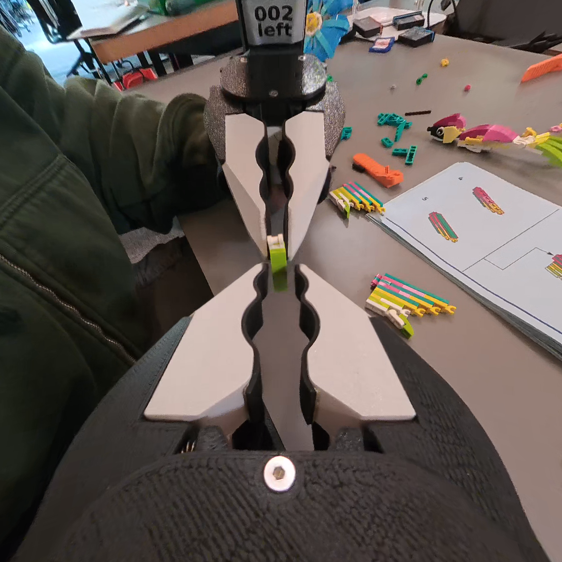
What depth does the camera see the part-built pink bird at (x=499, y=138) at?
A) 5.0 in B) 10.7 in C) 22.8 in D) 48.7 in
B)
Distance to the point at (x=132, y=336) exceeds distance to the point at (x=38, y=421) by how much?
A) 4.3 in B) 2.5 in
A)
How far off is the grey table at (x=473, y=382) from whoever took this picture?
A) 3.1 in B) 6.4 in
B)
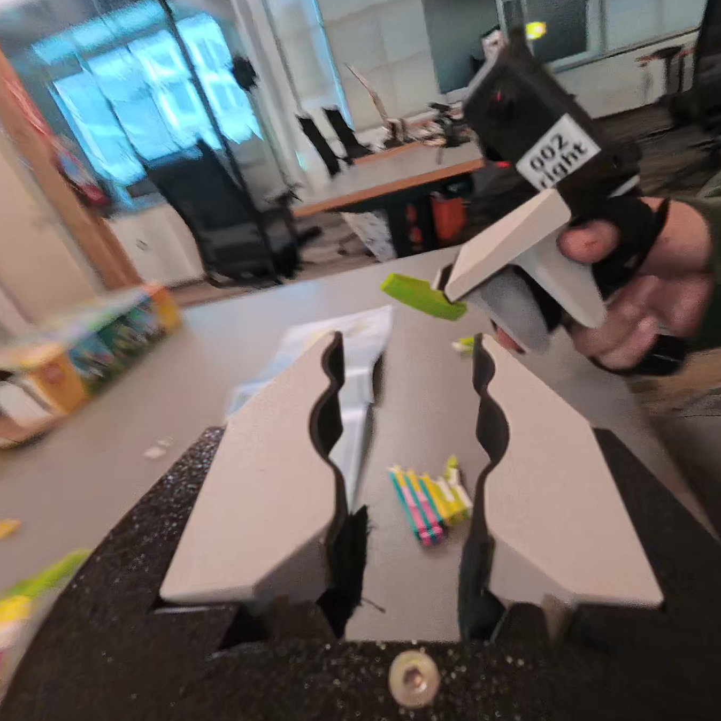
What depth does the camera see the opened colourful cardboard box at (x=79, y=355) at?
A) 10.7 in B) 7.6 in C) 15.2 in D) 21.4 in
D)
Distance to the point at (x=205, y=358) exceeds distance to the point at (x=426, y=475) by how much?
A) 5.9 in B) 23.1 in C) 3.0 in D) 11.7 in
D)
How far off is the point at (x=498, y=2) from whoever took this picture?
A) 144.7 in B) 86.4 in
B)
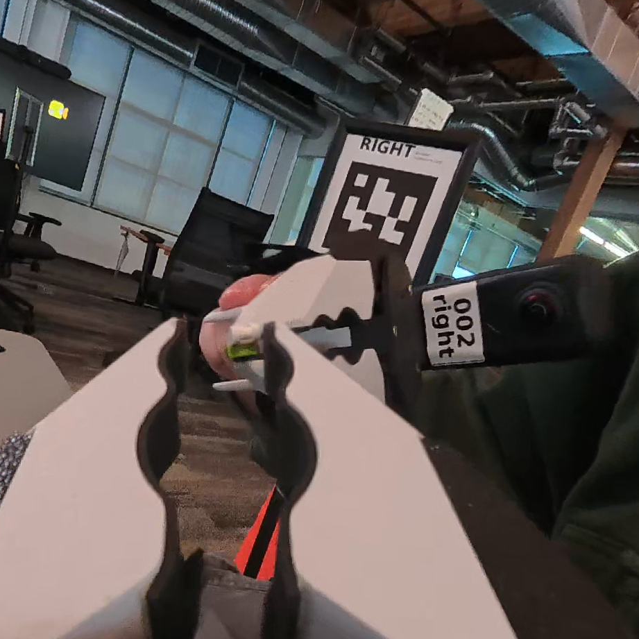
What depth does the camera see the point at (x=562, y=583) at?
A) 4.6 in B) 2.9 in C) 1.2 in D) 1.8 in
B)
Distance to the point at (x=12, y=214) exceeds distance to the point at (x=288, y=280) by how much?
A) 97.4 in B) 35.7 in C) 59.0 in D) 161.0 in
A)
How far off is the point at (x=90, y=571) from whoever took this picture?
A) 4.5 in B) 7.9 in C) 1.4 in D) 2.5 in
D)
